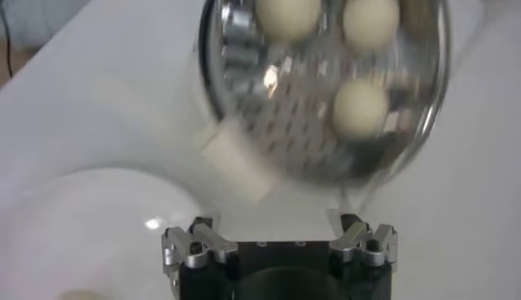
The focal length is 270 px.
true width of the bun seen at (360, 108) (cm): 6.7
